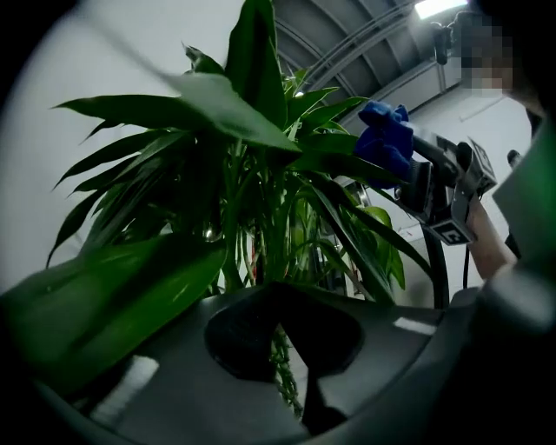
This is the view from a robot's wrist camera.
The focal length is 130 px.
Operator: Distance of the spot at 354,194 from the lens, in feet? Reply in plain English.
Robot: The z-distance from the camera to the spot at 354,194 is 8.4 ft.
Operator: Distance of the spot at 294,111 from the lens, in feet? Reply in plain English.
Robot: The depth of the spot at 294,111 is 0.7 ft.
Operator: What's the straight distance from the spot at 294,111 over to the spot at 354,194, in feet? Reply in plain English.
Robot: In the real scene, the spot at 294,111 and the spot at 354,194 are separated by 9.5 ft, point to point.
